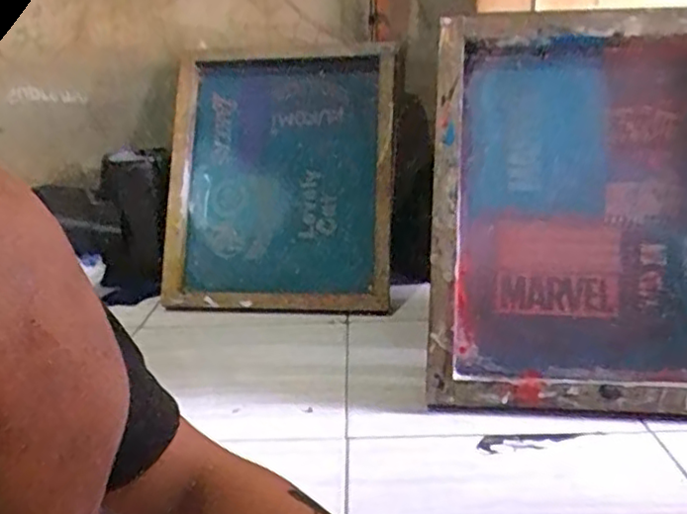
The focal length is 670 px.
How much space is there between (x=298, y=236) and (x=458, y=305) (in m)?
0.478

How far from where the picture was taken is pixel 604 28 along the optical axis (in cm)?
94.0

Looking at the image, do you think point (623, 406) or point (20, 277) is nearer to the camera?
point (20, 277)

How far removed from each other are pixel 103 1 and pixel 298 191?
23.23 inches

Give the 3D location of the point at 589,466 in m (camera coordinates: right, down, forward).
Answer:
(0.297, 0.253, 0.804)

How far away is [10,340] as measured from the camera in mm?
153

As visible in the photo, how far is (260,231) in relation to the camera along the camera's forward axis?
1.344 meters

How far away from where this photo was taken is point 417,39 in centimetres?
136.3

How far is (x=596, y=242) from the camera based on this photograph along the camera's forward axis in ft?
3.032

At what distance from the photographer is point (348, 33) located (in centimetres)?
142.5

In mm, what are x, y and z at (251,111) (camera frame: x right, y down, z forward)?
(-190, -302, 1379)

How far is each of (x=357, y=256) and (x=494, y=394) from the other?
47.3 centimetres

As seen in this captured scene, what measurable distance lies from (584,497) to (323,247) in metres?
0.714

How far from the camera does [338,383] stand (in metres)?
1.033

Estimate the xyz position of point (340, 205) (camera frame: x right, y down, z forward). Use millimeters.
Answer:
(-7, -103, 1322)

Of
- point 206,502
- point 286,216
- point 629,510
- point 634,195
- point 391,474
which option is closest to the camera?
point 206,502

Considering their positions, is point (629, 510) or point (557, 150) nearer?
point (629, 510)

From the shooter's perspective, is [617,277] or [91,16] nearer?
[617,277]

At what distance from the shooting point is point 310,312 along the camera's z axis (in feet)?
4.163

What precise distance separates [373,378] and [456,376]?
6.61 inches

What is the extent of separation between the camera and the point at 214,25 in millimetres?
1428

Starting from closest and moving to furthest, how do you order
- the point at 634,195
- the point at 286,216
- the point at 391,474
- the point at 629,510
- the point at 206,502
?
the point at 206,502 → the point at 629,510 → the point at 391,474 → the point at 634,195 → the point at 286,216

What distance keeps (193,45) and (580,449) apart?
1097mm
